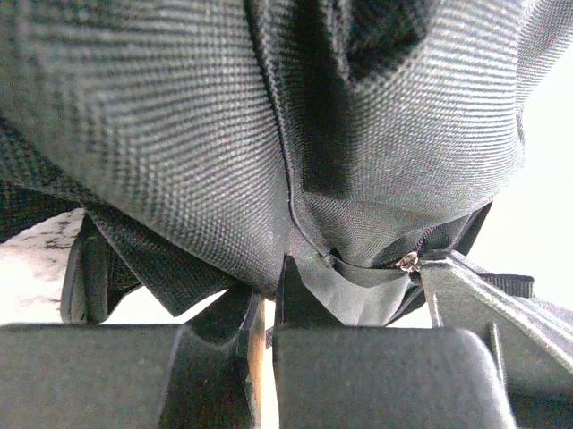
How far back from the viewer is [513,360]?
0.147 metres

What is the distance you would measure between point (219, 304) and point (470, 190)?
0.288 ft

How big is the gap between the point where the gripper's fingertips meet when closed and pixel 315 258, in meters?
0.027

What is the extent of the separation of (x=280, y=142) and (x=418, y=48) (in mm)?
39

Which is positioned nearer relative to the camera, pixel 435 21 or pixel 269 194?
pixel 435 21

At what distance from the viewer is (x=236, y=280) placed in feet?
0.358

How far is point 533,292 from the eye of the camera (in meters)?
0.149

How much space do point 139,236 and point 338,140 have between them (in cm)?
5.5

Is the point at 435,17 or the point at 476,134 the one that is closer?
the point at 435,17

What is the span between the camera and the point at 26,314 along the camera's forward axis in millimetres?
90

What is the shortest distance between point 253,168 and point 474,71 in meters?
0.056

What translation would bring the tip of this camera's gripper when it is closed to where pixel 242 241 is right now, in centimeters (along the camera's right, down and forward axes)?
(-0.6, -1.3, -5.7)

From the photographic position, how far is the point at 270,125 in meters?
0.084

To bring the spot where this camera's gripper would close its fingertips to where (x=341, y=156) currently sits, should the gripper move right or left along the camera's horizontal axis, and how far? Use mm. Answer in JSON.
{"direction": "right", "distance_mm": 20}

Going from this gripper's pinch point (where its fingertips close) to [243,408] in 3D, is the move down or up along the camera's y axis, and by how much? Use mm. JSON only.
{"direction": "down", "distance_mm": 20}

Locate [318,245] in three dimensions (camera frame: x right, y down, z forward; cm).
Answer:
(1.3, 1.2, 15.6)

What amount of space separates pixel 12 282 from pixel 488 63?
0.127 m

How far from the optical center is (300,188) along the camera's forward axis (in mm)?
113

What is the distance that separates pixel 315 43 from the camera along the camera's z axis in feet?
0.235

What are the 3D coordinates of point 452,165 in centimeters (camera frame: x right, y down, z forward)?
(4.8, -1.6, 10.3)

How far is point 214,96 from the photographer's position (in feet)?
0.218

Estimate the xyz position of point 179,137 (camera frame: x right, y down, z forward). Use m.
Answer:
(-0.020, -0.015, 0.065)

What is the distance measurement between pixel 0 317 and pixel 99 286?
0.023m

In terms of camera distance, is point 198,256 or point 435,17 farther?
point 198,256

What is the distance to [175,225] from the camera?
0.245ft
